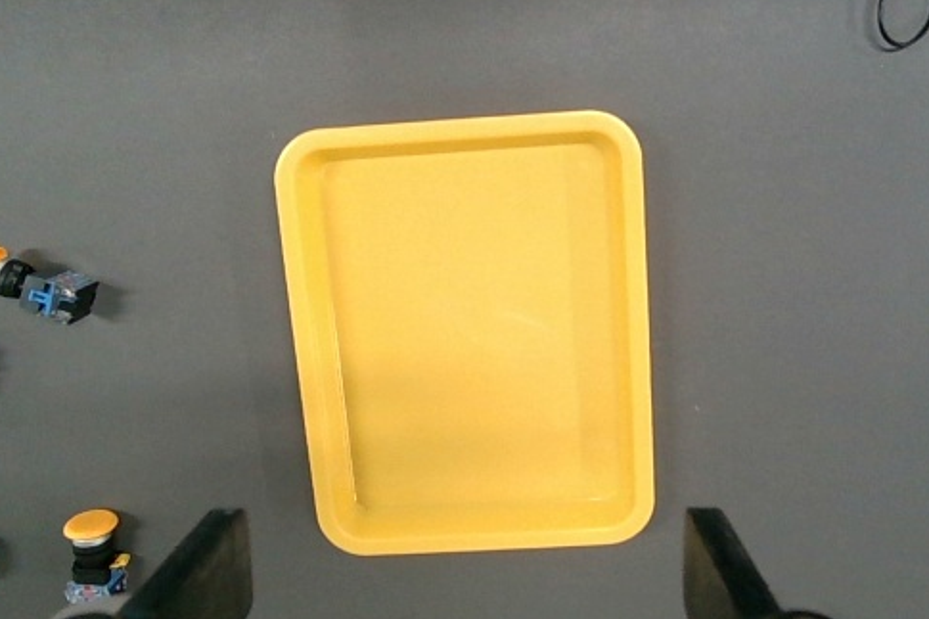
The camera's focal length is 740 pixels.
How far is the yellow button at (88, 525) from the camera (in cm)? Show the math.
Actual size ~ 4.0 cm
Edges: (66, 525), (117, 525)
Size in the image = 117 - 66 = 51 px
Depth = focal length * actual size / size in the image = 740 * 4.0 / 51 = 58.0 cm
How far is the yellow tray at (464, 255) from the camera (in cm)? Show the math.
Actual size ~ 33.4 cm
Edges: (455, 119), (481, 549)
Size in the image = sqrt((481 - 455)**2 + (549 - 119)**2) = 431 px
Depth = focal length * actual size / size in the image = 740 * 33.4 / 431 = 57.3 cm
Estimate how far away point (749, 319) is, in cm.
56.9
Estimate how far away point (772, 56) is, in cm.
53.4
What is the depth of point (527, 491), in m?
0.601
